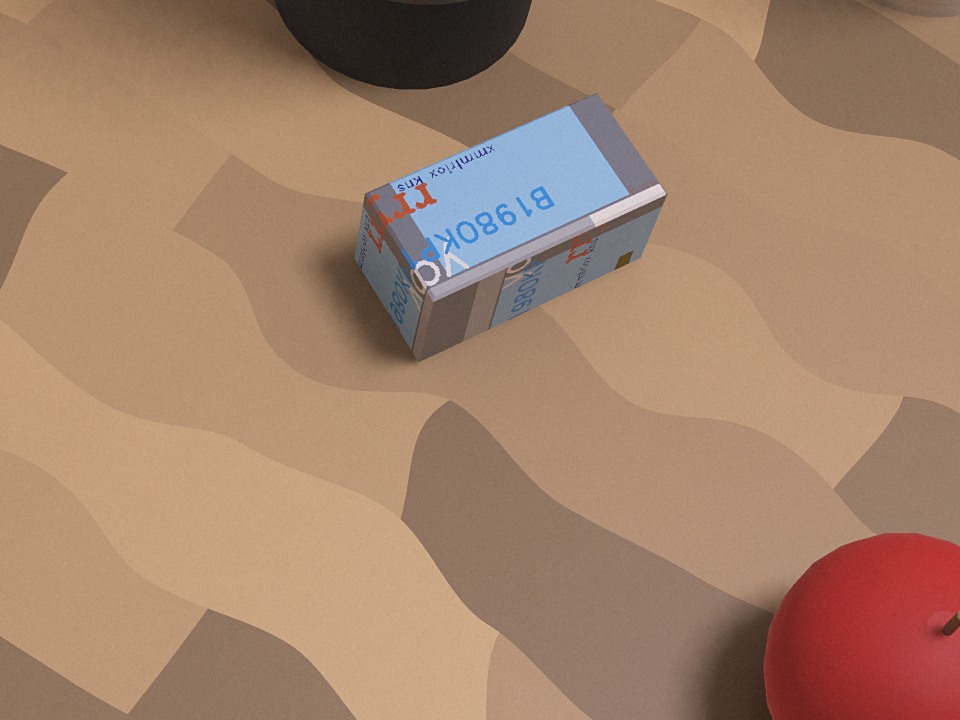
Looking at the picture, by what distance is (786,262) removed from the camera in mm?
562

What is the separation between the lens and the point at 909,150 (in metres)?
0.58

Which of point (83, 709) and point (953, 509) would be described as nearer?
point (83, 709)

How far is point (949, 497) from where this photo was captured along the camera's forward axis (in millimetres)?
536

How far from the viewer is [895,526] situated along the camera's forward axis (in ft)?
1.74

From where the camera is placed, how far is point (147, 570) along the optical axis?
498mm

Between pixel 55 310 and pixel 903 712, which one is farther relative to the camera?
pixel 55 310

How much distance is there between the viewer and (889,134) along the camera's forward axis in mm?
586

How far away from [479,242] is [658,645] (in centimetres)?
11.0

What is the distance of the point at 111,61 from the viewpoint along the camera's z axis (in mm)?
562

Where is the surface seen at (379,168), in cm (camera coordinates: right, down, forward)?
(-2.8, -5.3, 55.8)

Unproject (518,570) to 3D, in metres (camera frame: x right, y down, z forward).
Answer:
(0.010, 0.053, 0.511)

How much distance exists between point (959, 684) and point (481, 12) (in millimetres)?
219

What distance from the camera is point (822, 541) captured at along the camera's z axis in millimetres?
526

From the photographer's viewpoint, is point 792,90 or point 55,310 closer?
point 55,310

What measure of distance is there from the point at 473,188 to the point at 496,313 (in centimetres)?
3.5

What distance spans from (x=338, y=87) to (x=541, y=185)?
79 mm
